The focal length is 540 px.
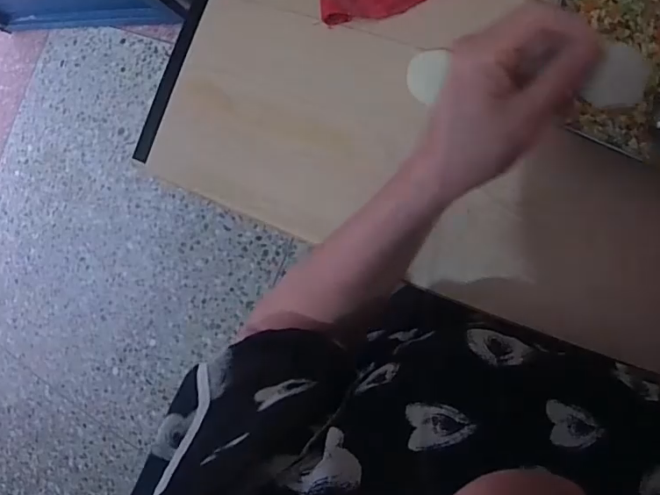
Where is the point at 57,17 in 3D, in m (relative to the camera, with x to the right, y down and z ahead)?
(-0.768, -0.633, 1.282)

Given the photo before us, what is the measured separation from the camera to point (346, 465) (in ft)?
0.866

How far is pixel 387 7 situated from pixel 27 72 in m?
1.335

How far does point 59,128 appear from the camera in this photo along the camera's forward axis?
1.340m

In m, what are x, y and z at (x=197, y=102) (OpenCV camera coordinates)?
(-0.126, -0.137, 0.492)

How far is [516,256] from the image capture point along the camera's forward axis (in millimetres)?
444

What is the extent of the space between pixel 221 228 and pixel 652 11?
1.061 metres

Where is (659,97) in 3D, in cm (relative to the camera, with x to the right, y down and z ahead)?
(28.5, -10.8, 38.5)

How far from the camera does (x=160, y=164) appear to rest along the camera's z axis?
1.648 ft

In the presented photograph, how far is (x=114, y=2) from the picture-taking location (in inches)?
45.59

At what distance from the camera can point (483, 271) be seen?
0.448m

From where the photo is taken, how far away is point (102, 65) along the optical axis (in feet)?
4.312

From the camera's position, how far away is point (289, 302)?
1.311 feet

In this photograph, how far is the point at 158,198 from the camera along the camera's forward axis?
1.294 meters
